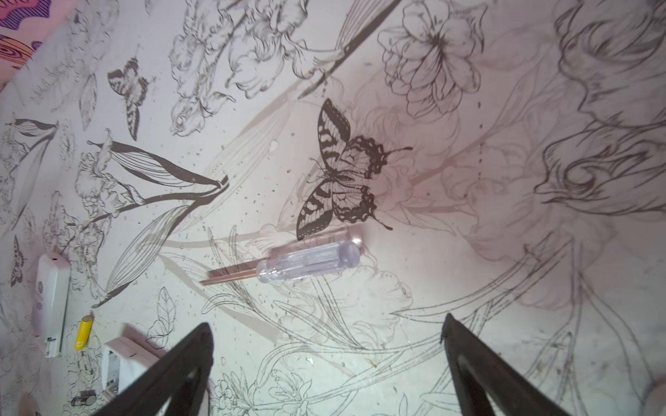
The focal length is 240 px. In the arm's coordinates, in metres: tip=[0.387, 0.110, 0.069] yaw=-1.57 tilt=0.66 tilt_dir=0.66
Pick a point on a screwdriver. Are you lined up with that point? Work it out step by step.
Screwdriver: pixel (334, 257)
Going straight down, the gripper lands at: (365, 291)
Error right in the image ≈ -0.021 m
Error up in the image ≈ 0.019 m
Image right, in the arm's axes = (cos(yaw), sin(yaw)) = (cos(-1.57), sin(-1.57)) = (0.001, -1.000)
Image up, in the arm's axes = (-sin(yaw), cos(yaw)) = (1.000, 0.001)
Move = error right * image right + error up * image up = -0.021 * (0.001, -1.000) + 0.019 * (1.000, 0.001) = (0.019, 0.021) m
New position = tip + move = (0.387, 0.110) + (0.019, 0.021) = (0.406, 0.131) m
Length of the move = sqrt(0.019^2 + 0.021^2) = 0.028 m
Lined up (within 0.02 m)? 0.028 >= 0.02, so no
